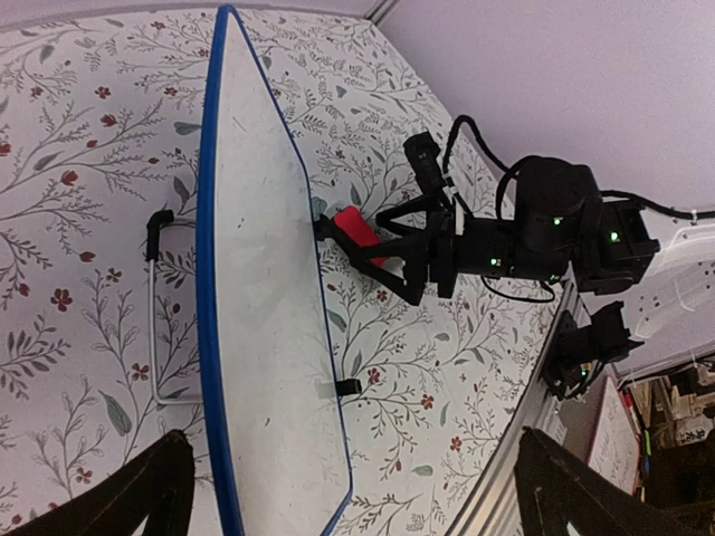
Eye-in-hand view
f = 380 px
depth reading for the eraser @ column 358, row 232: 39 centimeters
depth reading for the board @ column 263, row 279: 17 centimeters
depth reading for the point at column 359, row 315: 37 centimeters
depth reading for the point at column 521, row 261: 33 centimeters
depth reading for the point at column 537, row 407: 49 centimeters
